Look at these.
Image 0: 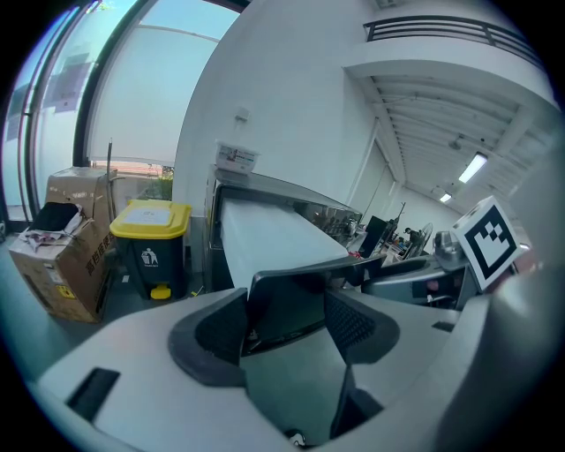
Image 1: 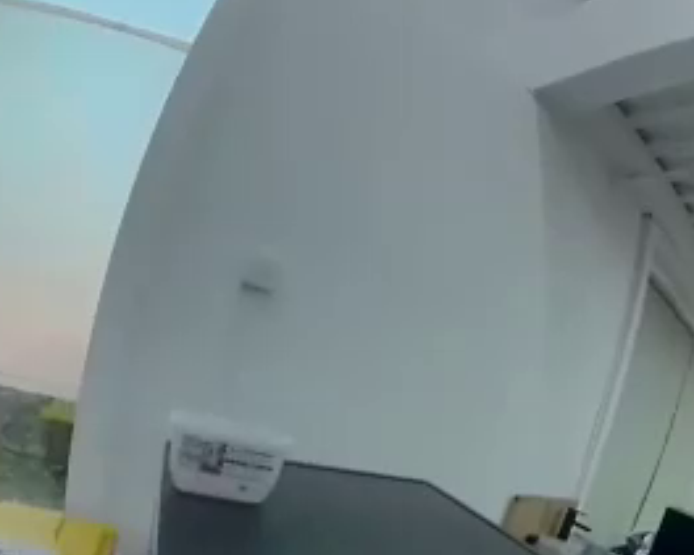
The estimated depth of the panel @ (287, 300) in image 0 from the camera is 9.3 centimetres.
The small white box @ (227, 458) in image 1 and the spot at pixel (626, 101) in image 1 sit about 220.5 centimetres from each other.
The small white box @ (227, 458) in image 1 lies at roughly 43.1 centimetres from the camera.
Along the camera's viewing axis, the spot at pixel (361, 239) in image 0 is 181.6 centimetres out.
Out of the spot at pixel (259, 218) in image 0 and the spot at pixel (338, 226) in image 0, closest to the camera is the spot at pixel (259, 218) in image 0.
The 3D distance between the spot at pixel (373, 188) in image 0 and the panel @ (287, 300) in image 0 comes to 372.7 centimetres.
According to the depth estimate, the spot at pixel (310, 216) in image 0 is 33.3 centimetres from the camera.
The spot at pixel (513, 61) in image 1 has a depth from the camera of 152.9 centimetres.
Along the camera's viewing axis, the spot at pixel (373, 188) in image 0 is 291.1 centimetres out.
